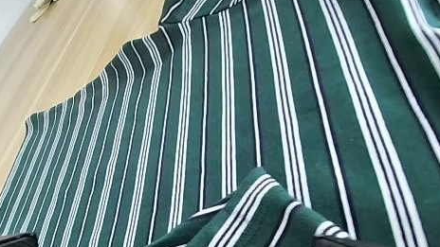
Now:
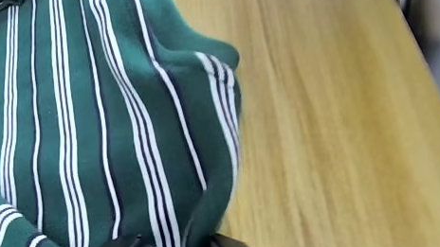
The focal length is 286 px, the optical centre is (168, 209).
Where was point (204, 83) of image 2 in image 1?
out of view
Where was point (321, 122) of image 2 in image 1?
out of view
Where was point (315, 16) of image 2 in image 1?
out of view
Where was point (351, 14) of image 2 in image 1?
out of view
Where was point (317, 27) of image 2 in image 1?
out of view
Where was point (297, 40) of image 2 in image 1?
out of view
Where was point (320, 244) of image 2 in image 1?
out of view
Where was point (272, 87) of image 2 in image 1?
out of view
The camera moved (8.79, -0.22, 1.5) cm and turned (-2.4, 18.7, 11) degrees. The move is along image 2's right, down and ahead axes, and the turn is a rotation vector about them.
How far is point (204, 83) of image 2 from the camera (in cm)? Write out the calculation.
Same point in image 1: out of view, so can't triangulate
Estimated depth: about 10.4 cm
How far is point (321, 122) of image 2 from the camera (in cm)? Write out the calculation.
Same point in image 1: out of view, so can't triangulate
Estimated depth: about 10.1 cm
